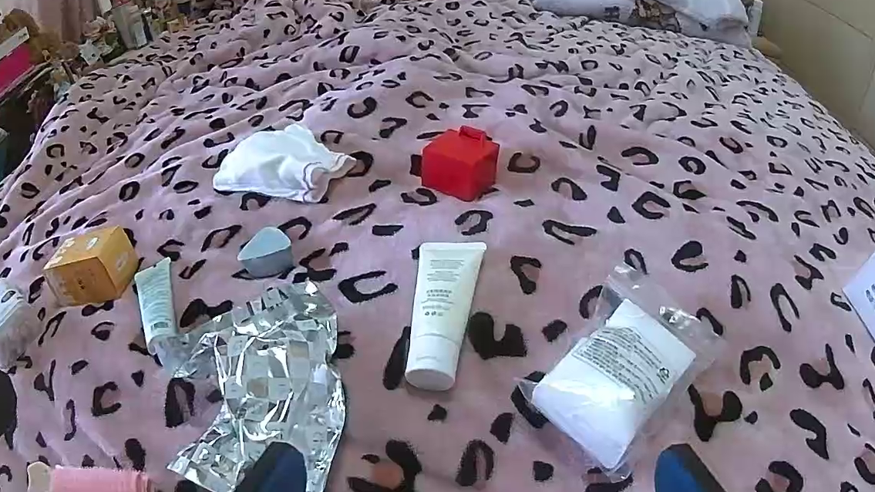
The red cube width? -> roughly 2.5 in
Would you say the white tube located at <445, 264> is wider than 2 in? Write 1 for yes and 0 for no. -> 0
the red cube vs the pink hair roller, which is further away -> the red cube
